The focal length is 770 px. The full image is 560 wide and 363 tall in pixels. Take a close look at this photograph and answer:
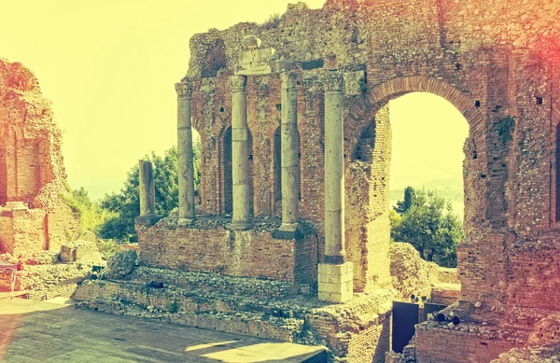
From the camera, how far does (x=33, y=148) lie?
27.7m

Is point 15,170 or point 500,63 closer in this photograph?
point 500,63

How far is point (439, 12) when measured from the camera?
1883cm

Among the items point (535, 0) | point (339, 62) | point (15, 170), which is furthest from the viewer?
point (15, 170)

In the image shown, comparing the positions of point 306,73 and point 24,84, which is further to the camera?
point 24,84

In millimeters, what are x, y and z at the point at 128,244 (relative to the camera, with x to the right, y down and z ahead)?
(-6451, 2700, 32594)

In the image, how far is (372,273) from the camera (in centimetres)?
2053

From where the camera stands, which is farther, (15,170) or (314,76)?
(15,170)

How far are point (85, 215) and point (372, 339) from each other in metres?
24.2

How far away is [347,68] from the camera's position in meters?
20.4

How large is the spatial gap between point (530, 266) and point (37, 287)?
15.6 metres

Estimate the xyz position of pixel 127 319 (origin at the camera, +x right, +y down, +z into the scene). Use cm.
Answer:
(-418, 378, 2097)

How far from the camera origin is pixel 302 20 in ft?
70.8

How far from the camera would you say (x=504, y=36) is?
58.1 ft

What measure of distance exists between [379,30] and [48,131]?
13.6 m

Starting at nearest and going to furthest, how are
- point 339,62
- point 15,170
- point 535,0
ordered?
point 535,0
point 339,62
point 15,170

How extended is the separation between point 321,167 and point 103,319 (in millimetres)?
7291

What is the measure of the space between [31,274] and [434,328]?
1408cm

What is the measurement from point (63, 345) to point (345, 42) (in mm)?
10548

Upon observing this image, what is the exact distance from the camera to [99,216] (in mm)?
42156

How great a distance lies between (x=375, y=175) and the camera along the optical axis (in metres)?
20.5

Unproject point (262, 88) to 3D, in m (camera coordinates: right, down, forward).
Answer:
(-0.51, -2.74, 22.48)

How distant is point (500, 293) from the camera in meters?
17.1
